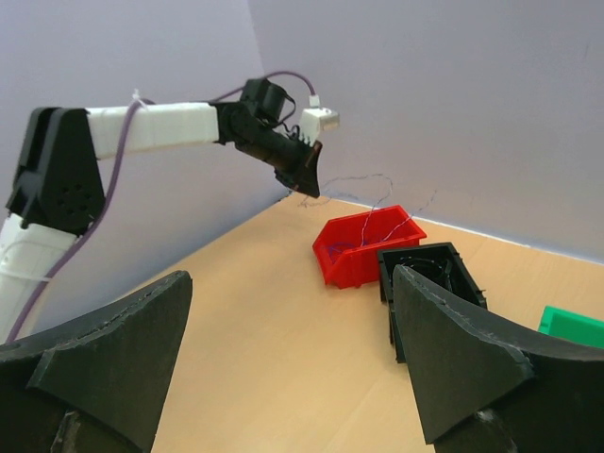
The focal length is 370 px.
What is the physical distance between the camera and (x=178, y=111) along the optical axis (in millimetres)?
466

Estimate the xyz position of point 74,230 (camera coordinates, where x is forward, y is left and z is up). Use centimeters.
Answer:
(39.2, 24.4, -0.2)

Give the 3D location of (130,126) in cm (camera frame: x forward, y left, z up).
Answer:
(42.1, 19.7, 11.6)

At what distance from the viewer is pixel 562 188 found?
59.2 cm

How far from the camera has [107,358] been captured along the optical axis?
8.6 cm

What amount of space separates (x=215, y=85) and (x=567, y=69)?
2.104 feet

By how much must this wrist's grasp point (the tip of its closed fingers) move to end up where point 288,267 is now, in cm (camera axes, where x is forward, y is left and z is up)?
(58.1, 2.5, -5.6)

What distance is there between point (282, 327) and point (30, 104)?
0.537 m

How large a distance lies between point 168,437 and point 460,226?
2.063 feet

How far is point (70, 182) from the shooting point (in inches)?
14.73

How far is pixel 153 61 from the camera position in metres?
0.704

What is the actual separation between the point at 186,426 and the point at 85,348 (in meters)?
0.459

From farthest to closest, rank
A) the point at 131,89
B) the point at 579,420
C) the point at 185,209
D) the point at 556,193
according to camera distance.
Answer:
the point at 185,209 > the point at 131,89 > the point at 556,193 > the point at 579,420

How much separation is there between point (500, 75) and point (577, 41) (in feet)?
0.327

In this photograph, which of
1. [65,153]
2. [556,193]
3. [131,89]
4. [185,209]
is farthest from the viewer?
[185,209]

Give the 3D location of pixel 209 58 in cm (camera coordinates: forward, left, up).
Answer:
(78.4, 19.9, 36.2)

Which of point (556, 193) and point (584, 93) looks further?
point (556, 193)

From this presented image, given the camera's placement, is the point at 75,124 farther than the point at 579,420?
Yes

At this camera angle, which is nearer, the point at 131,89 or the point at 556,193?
the point at 556,193

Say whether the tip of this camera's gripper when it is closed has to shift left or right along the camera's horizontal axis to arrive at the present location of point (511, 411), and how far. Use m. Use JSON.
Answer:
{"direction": "right", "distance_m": 0.042}

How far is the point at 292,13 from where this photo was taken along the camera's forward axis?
2.532ft

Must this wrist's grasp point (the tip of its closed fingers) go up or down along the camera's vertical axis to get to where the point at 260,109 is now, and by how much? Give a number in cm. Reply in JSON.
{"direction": "up", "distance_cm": 20.1}

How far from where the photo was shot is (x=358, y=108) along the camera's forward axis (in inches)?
30.79

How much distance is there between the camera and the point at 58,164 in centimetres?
36.4

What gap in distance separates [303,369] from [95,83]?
59.2 cm

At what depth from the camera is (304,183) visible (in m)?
0.677

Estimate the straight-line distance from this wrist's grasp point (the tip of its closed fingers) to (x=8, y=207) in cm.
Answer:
37.3
